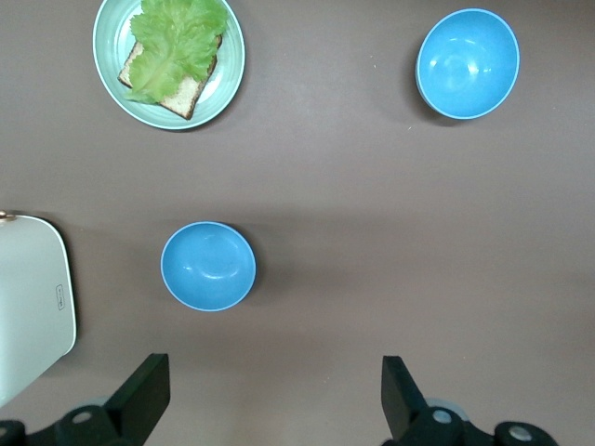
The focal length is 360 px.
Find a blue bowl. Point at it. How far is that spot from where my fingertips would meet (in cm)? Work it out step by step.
Where the fingertips would meet: at (277, 363), depth ≈ 16.4 cm
Blue bowl: at (469, 56), depth ≈ 49.7 cm
Forward = object depth − fingertip depth = 49.7 − 16.4 = 33.3 cm
Right of the fingertips ≈ 24.6 cm
Down from the fingertips ≈ -30.0 cm
Total distance = √(forward² + right² + down²) = √(33.3² + 24.6² + (-30.0)²) = 51.1 cm
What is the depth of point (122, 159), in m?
0.523
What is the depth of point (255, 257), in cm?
56.0
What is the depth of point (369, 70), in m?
0.506
